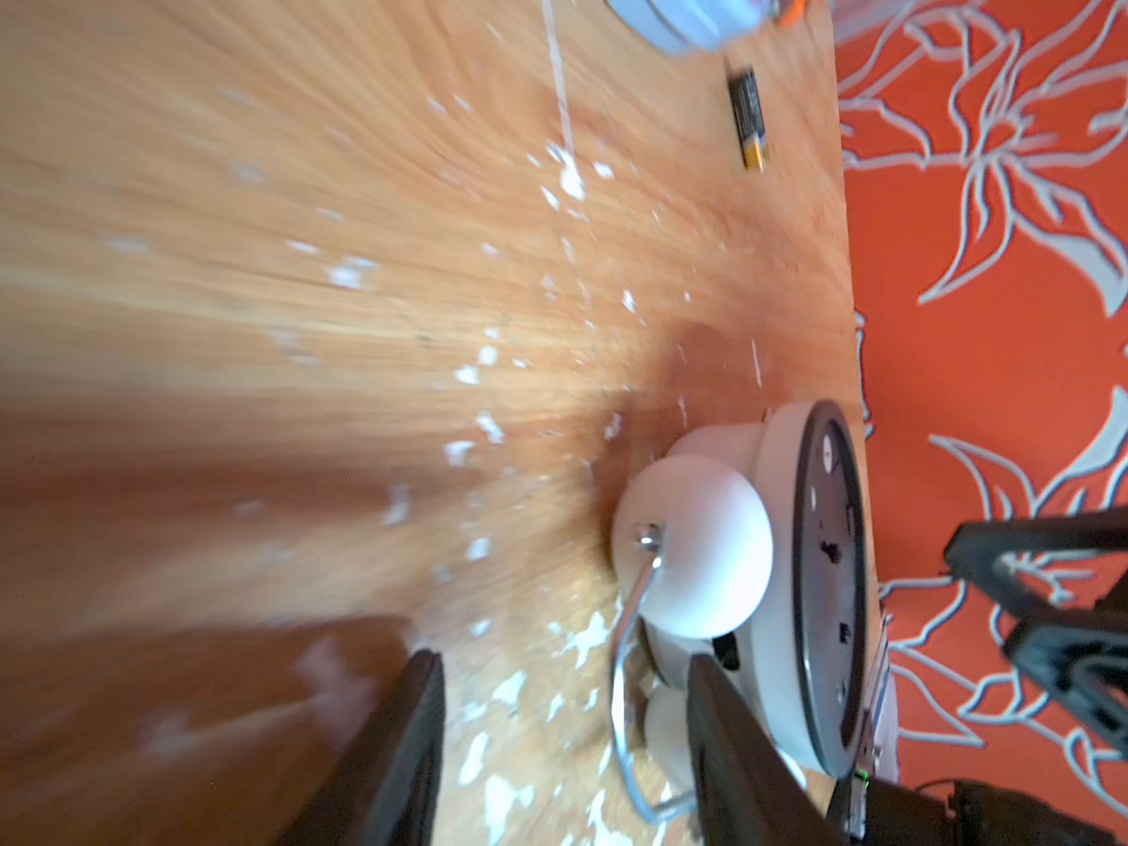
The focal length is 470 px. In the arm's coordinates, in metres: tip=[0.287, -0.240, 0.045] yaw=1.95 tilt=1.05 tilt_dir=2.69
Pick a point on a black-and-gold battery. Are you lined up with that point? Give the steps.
Black-and-gold battery: at (750, 118)
Going straight down, the gripper lands at: (485, 649)
Gap right in the picture ≈ 0.175 m
Gap up in the picture ≈ 0.233 m
Picture right, in the arm's axes = (cos(yaw), sin(yaw)) = (cos(1.95), sin(1.95)) = (-0.370, 0.929)
Picture up, in the arm's axes = (-sin(yaw), cos(yaw)) = (-0.929, -0.370)
Move = gap right * picture right + gap up * picture up = 0.175 * (-0.370, 0.929) + 0.233 * (-0.929, -0.370) = (-0.281, 0.076) m
New position = tip + move = (0.287, -0.240) + (-0.281, 0.076) = (0.006, -0.164) m
Distance to move = sqrt((-0.281)^2 + 0.076^2) = 0.291 m
Lined up (within 0.02 m)? 0.291 >= 0.02, so no
